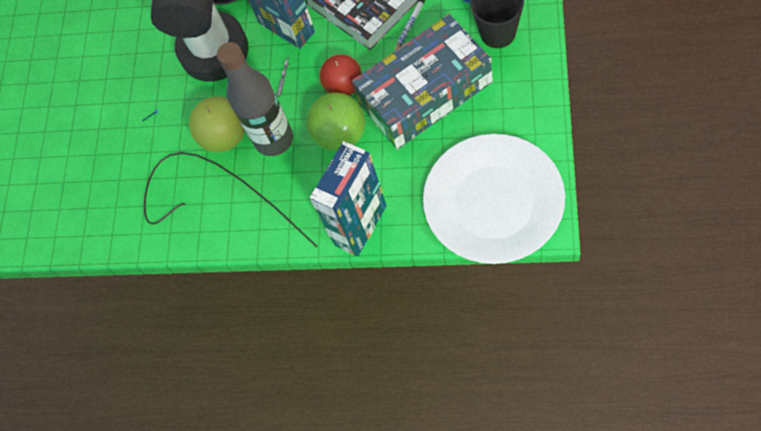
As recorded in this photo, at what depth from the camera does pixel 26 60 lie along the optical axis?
1.470 meters

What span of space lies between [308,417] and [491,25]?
3.743ft

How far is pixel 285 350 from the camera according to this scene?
2.188 m

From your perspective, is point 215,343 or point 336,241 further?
point 215,343

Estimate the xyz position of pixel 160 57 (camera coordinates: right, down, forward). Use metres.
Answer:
(-0.339, -0.242, 1.439)

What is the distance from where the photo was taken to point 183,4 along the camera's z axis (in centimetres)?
124.0

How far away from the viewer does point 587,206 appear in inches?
87.57

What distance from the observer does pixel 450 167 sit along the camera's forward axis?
128.9 cm

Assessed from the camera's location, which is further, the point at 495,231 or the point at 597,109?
the point at 597,109

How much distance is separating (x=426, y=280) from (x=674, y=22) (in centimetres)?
92.1

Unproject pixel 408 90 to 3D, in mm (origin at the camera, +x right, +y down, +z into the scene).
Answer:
(39, -171, 1281)

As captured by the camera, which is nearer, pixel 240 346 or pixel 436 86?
pixel 436 86

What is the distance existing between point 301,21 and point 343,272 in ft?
3.178

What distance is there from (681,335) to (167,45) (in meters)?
1.296

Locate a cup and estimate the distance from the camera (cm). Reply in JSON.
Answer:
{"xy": [497, 14], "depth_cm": 137.5}

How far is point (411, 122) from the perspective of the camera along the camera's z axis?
128.7 centimetres

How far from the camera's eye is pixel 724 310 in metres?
2.089

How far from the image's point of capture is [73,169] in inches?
54.50
